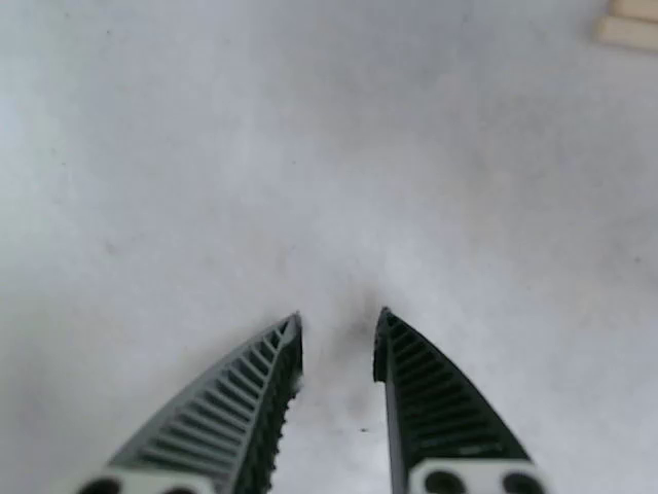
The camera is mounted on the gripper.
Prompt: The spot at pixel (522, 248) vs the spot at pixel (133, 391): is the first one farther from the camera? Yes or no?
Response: no

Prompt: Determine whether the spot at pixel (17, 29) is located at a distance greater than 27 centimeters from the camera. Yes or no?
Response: no

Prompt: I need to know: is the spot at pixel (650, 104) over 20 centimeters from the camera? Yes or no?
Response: no

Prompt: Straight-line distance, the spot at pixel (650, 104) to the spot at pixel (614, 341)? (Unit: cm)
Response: about 6.3 centimeters

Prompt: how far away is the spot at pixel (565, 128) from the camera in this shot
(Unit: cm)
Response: about 12.3 centimeters

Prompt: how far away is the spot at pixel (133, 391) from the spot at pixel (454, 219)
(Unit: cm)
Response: about 11.5 centimeters

